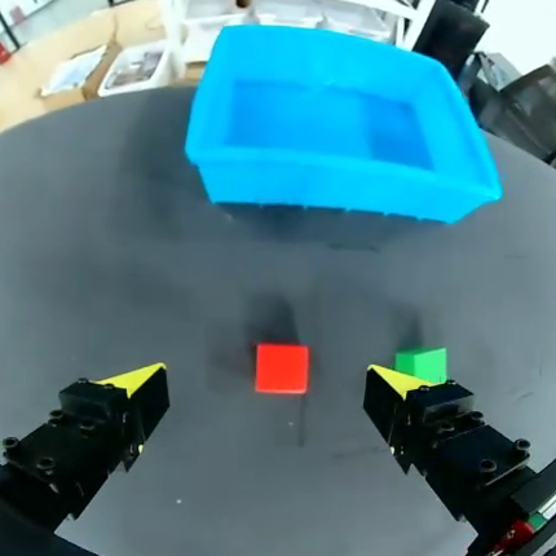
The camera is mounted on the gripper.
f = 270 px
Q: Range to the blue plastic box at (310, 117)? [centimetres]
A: Somewhere near 23.0 cm.
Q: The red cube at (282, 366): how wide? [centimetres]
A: 3.1 cm
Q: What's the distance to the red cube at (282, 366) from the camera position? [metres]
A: Around 0.154 m.
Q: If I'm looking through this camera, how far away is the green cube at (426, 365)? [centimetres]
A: Roughly 15.8 cm from the viewpoint.
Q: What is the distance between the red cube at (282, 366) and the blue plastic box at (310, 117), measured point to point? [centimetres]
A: 21.9 cm
